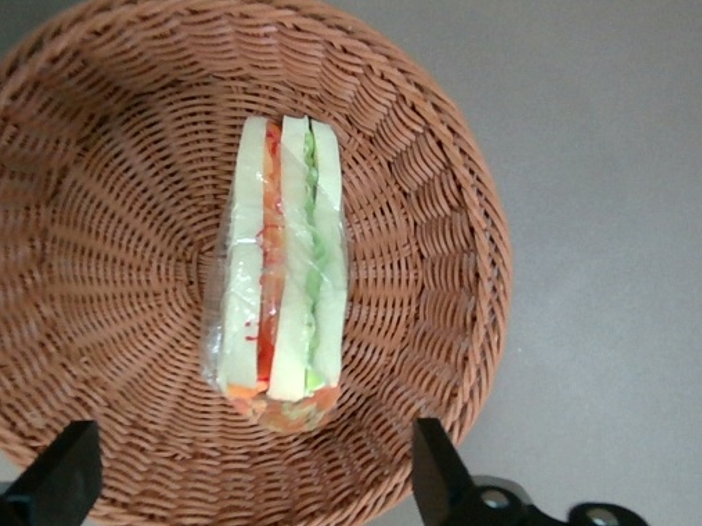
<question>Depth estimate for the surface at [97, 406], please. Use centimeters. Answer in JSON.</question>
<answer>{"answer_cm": 31.7}</answer>
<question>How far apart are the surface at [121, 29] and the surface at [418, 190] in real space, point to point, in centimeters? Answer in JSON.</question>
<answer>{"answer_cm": 16.2}</answer>
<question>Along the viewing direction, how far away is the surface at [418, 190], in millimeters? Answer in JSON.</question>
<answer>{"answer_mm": 280}</answer>
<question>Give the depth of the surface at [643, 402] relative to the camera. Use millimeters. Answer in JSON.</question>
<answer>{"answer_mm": 333}</answer>
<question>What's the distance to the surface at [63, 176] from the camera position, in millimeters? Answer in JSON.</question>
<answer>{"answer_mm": 295}</answer>
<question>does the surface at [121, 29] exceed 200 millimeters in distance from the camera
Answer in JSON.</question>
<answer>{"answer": true}</answer>
